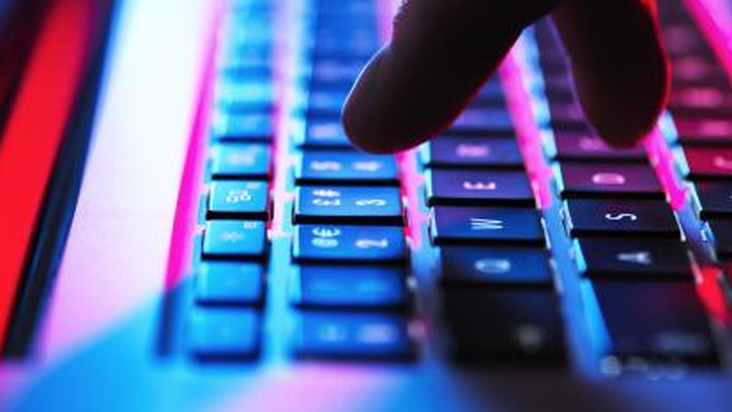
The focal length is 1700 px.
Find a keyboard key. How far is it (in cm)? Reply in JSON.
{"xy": [504, 326], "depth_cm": 21.6}
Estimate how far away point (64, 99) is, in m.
0.276
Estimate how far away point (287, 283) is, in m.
0.225
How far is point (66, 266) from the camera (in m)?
0.231
